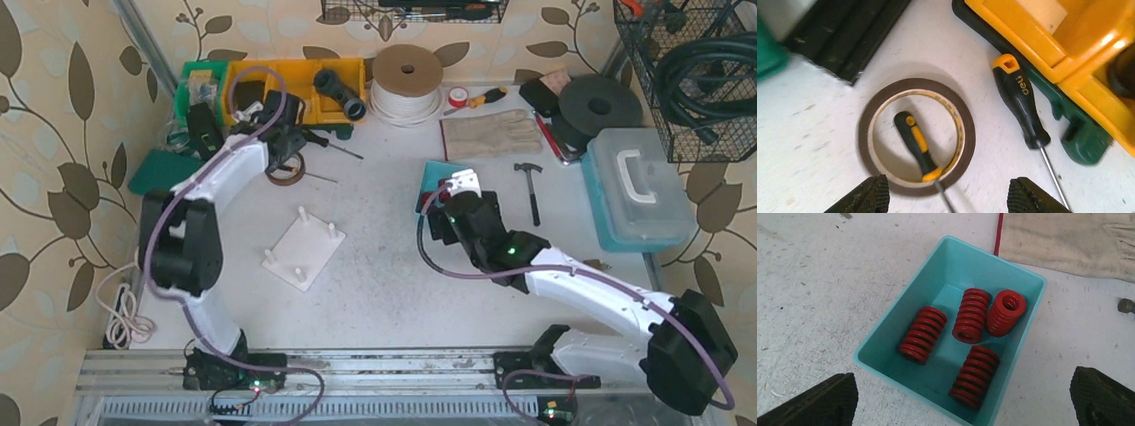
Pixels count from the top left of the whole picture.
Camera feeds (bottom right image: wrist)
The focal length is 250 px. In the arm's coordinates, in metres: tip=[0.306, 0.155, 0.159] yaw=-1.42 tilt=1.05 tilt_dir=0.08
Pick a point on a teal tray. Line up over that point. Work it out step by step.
Teal tray: pixel (901, 312)
Going straight down, the gripper lands at: (945, 413)
Error right in the picture ≈ -0.040 m
Error up in the picture ≈ 0.081 m
Picture right, in the arm's axes = (cos(yaw), sin(yaw)) = (cos(-1.42), sin(-1.42)) = (0.150, -0.989)
Picture up, in the arm's axes = (-sin(yaw), cos(yaw)) = (0.989, 0.150)
Move = error right × picture right + error up × picture up = -0.040 × (0.150, -0.989) + 0.081 × (0.989, 0.150) = (0.074, 0.052) m
Goal = tip + move = (0.306, 0.155) + (0.074, 0.052) = (0.380, 0.207) m
Length of the move = √(0.074² + 0.052²) = 0.090 m
Lined up already (within 0.02 m)? 0.090 ≥ 0.02, so no
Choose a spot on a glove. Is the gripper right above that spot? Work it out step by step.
Glove: pixel (1073, 241)
Going straight down, the gripper lands at: (945, 413)
Error right in the picture ≈ 0.166 m
Error up in the picture ≈ 0.218 m
Picture right, in the arm's axes = (cos(yaw), sin(yaw)) = (cos(-1.42), sin(-1.42)) = (0.150, -0.989)
Picture up, in the arm's axes = (-sin(yaw), cos(yaw)) = (0.989, 0.150)
Move = error right × picture right + error up × picture up = 0.166 × (0.150, -0.989) + 0.218 × (0.989, 0.150) = (0.241, -0.131) m
Goal = tip + move = (0.306, 0.155) + (0.241, -0.131) = (0.547, 0.024) m
Length of the move = √(0.241² + (-0.131)²) = 0.274 m
Lined up (within 0.02 m)? 0.274 ≥ 0.02, so no
